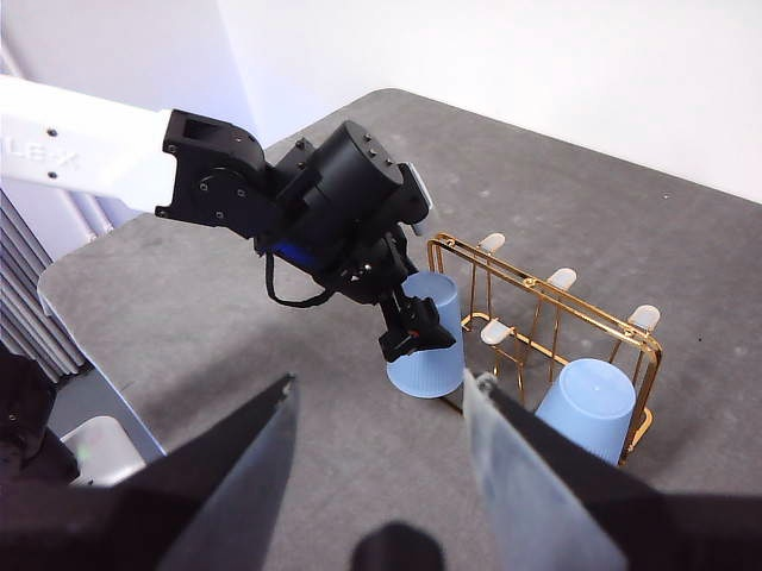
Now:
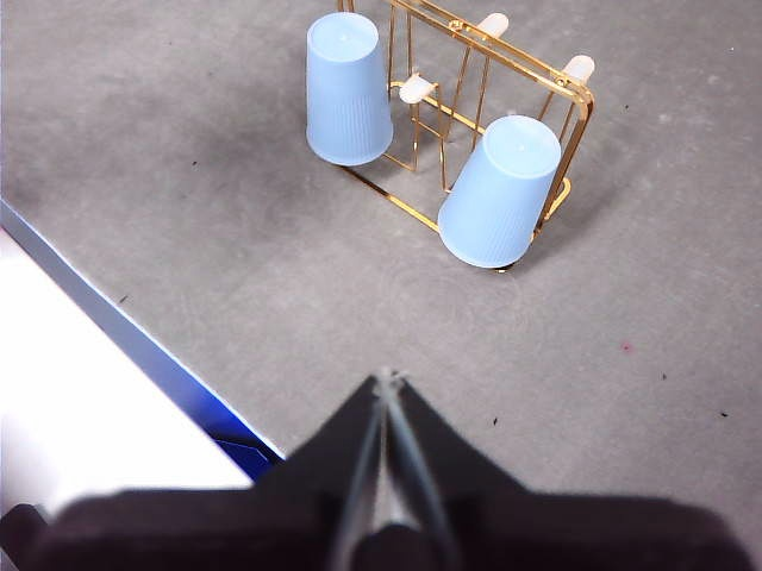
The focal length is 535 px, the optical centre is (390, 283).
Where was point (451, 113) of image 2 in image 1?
[528, 342]
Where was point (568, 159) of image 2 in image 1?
[645, 396]
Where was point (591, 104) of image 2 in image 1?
[659, 351]
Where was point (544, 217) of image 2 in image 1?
[628, 448]
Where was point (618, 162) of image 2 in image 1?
[698, 394]
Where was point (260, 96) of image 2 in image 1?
[357, 324]
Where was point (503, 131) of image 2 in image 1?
[578, 371]
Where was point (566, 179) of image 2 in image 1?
[646, 409]
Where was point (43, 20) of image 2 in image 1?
[190, 260]
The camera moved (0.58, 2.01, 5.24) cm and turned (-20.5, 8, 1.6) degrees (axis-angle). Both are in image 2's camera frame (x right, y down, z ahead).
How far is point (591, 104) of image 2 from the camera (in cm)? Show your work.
In image 1: (659, 351)
Lens distortion: small
Without the rotation = (659, 351) rotated by (20.5, -8, -1.6) degrees = (574, 152)
Parallax in y = 152 − 104 = 48 px
Pixels from centre = 152 − 283 = -131 px
Depth = (focal length × move down − pixels from centre × move ahead) ÷ parallax = (535 × 2.01 − (-131) × 5.24) ÷ 48 = (1075.35 − (-686.44)) ÷ 48 = 1761.79 ÷ 48 = 36.7 cm
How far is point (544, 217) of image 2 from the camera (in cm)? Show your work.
In image 1: (628, 448)
Lens distortion: small
Without the rotation = (628, 448) rotated by (20.5, -8, -1.6) degrees = (537, 243)
Parallax in y = 243 − 217 = 26 px
Pixels from centre = 243 − 283 = -40 px
Depth = (focal length × move down − pixels from centre × move ahead) ÷ parallax = (535 × 2.01 − (-40) × 5.24) ÷ 26 = (1075.35 − (-209.6)) ÷ 26 = 1284.95 ÷ 26 = 49.4 cm
